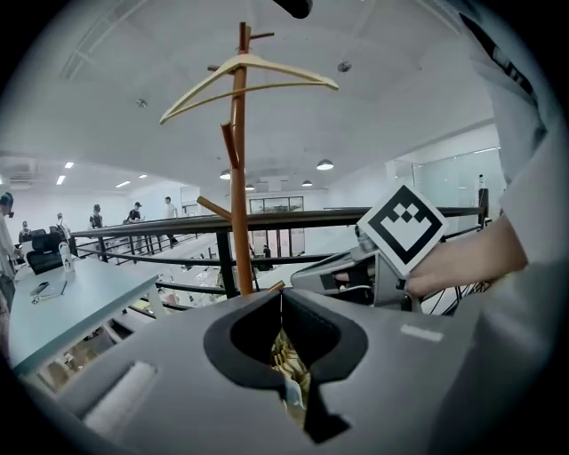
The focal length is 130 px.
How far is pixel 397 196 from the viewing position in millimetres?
102

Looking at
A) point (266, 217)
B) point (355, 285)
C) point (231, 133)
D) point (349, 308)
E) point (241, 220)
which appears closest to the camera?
point (349, 308)

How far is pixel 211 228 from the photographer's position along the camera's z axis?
1.927ft

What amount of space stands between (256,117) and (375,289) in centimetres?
378.5

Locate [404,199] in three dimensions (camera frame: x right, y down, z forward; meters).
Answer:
(0.112, -0.023, 0.098)

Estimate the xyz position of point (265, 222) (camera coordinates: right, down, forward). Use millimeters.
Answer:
(-77, -11, 581)

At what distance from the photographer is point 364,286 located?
4.75 inches

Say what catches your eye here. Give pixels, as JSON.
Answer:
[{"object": "lowest peg", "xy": [214, 207]}, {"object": "hanger", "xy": [249, 75]}]

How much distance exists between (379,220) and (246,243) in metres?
0.241

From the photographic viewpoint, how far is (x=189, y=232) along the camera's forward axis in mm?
596

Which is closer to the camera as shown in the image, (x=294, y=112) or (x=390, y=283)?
(x=390, y=283)

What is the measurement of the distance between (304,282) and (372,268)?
0.252 ft

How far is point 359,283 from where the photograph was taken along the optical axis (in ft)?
0.410

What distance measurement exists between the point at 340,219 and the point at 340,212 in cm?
2.9

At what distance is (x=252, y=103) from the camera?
7.528 ft

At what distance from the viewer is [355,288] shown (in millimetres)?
126

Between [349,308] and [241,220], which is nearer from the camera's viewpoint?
[349,308]

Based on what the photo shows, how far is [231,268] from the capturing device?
2.030 ft
